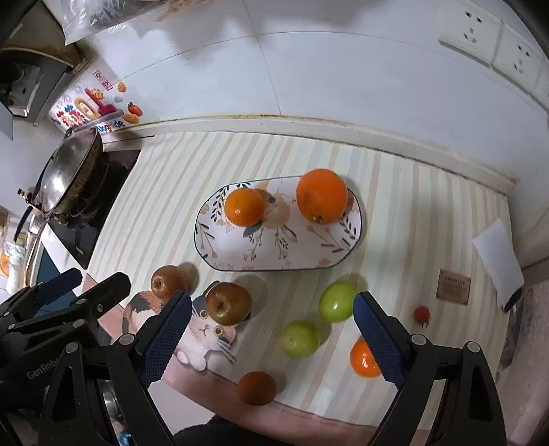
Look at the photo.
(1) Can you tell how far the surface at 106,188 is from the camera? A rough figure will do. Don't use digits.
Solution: Five hundred twenty-five millimetres
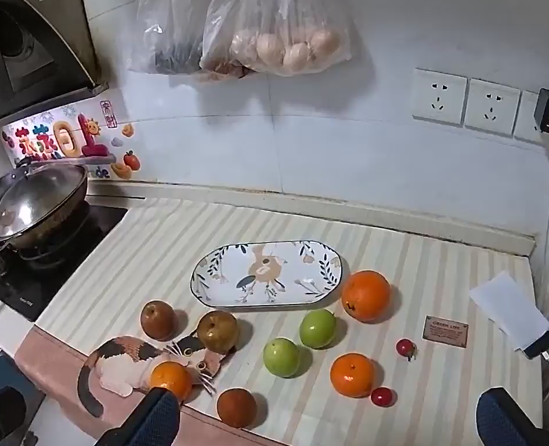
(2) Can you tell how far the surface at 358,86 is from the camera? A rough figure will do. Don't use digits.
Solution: Five hundred eighty-six millimetres
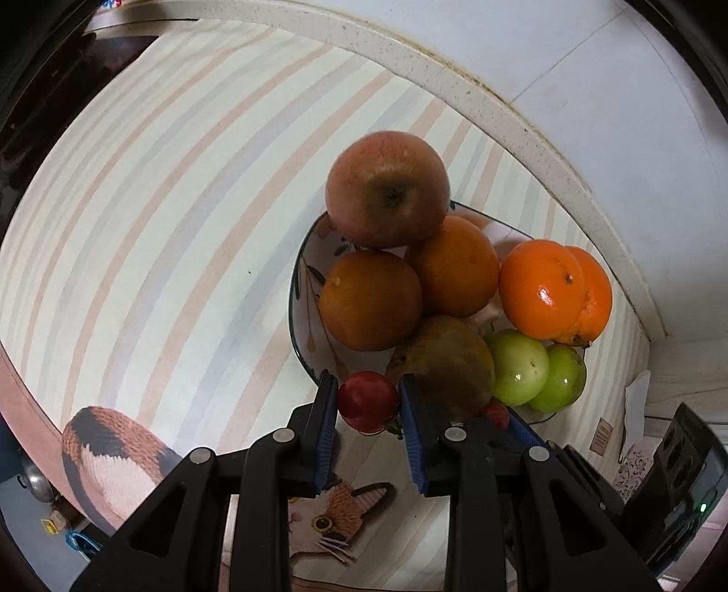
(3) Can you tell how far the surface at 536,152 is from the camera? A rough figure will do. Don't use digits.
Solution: Two hundred thirty-two millimetres
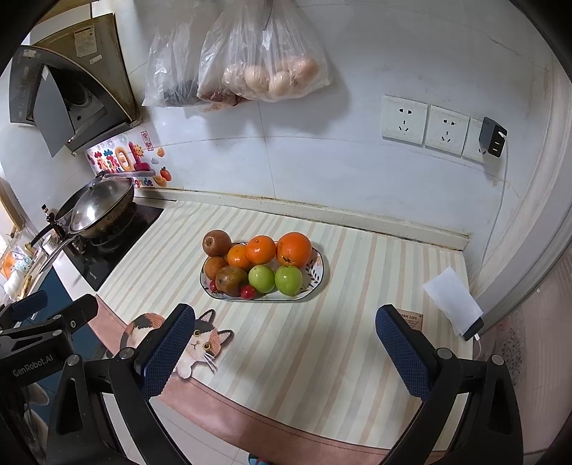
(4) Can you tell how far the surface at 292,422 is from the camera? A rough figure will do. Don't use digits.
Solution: Two hundred seventy-five millimetres
